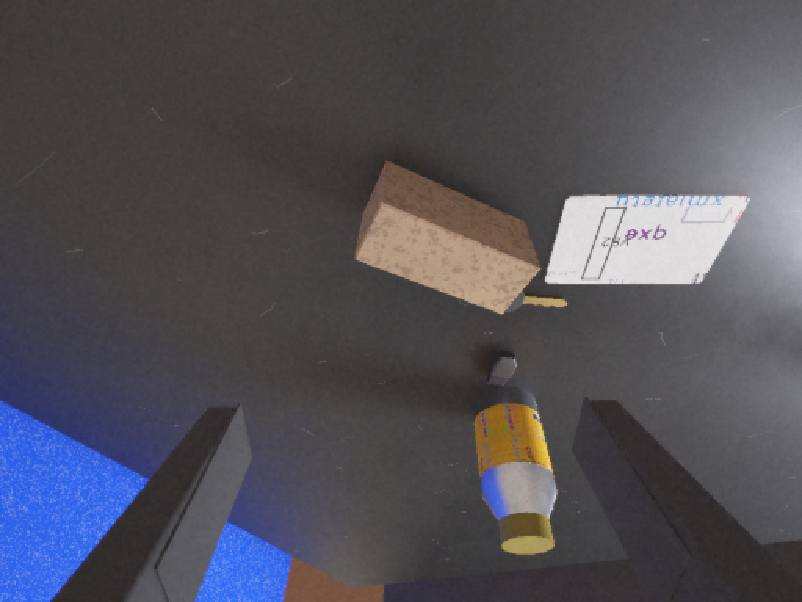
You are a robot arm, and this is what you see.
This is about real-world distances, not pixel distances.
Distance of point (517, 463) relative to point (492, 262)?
145 mm

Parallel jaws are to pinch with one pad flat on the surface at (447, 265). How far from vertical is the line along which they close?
0°

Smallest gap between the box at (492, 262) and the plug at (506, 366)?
70 mm

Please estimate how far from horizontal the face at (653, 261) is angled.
0°

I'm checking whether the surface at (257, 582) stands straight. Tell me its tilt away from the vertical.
0°

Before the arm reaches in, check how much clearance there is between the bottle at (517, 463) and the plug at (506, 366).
10 mm

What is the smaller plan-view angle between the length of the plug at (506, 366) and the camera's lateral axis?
82°

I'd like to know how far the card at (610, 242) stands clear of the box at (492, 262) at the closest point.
18 mm

